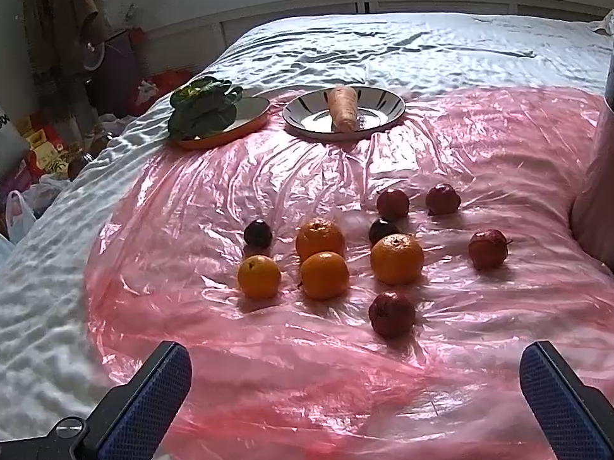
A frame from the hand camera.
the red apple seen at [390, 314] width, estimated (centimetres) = 3.3
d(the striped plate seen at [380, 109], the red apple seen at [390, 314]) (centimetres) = 46.0
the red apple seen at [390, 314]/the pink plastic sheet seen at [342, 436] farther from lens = red apple
